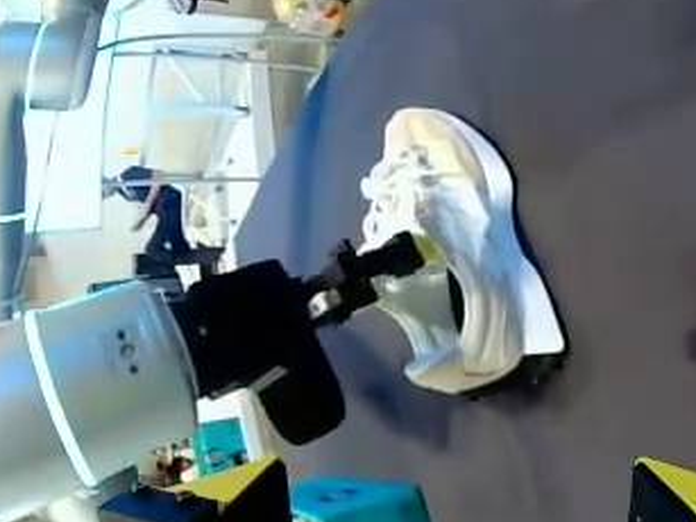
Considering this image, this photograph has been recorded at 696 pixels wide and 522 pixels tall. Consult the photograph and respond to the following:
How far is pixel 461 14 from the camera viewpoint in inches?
17.84

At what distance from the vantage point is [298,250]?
86.4 cm

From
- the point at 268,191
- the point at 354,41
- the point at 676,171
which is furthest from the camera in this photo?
the point at 268,191

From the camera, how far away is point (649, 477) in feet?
0.267

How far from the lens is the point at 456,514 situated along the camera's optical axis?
0.490 meters

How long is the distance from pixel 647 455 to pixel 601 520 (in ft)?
0.270

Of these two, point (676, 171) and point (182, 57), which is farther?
point (182, 57)

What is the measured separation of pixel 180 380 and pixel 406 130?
309mm

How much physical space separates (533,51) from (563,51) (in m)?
0.034

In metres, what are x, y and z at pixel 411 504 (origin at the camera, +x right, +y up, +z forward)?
(0.068, -0.306, 0.546)

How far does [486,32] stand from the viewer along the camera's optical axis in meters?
0.421

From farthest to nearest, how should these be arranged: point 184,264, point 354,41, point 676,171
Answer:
point 184,264, point 354,41, point 676,171

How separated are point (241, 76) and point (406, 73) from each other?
3.410 metres

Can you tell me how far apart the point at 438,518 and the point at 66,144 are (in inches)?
86.46

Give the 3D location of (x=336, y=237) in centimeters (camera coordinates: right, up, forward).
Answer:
(-1.8, 3.5, 72.1)

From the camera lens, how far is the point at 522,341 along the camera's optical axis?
1.140ft

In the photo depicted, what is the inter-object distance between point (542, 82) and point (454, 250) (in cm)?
16.7

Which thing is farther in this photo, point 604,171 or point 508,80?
point 508,80

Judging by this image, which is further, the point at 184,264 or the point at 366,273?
the point at 184,264

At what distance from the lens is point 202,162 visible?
15.595 feet

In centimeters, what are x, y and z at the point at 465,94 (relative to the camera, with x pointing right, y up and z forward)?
(11.2, 16.9, 45.3)

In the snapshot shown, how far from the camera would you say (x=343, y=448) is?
2.455 ft

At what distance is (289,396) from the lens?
286 mm
